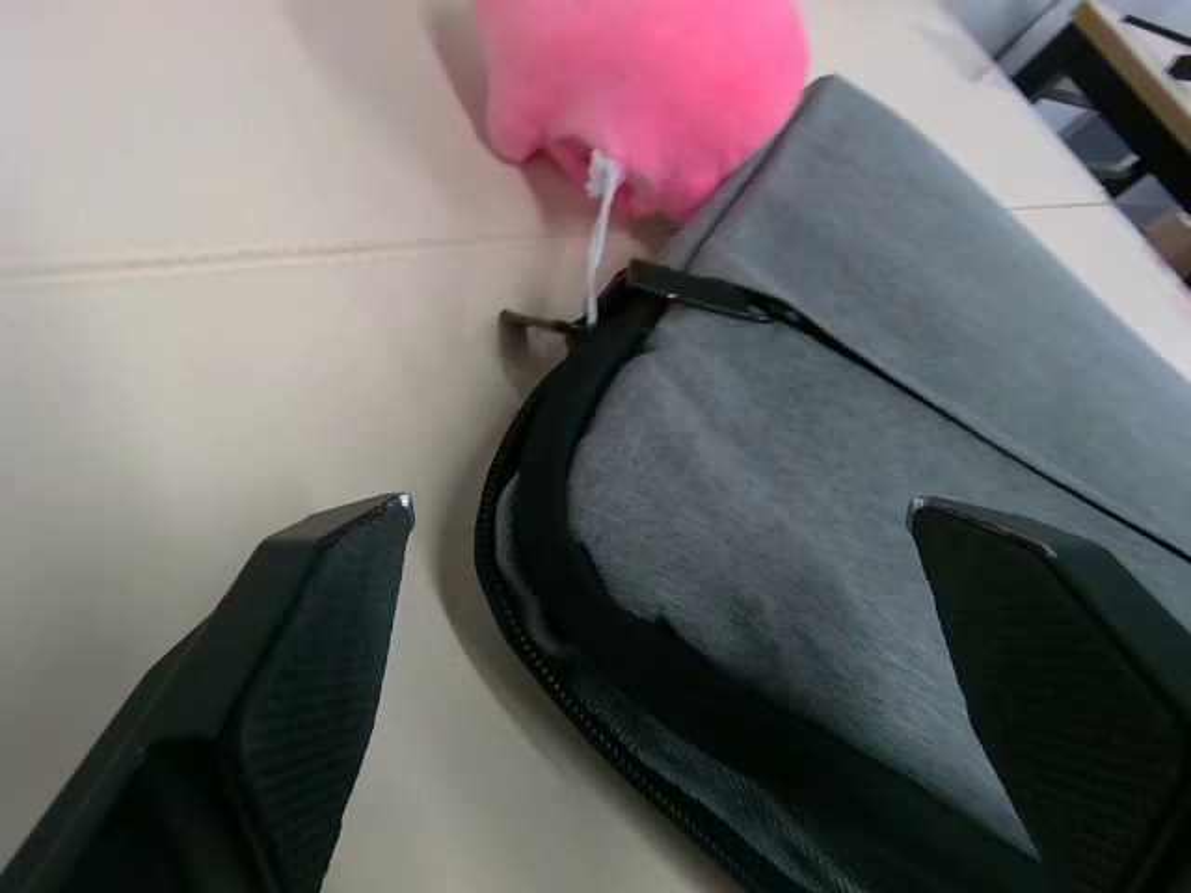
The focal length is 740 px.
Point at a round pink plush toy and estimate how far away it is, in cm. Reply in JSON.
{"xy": [672, 88], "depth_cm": 18.0}
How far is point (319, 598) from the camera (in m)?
0.07
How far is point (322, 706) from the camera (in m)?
0.07
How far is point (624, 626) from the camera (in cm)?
11.6
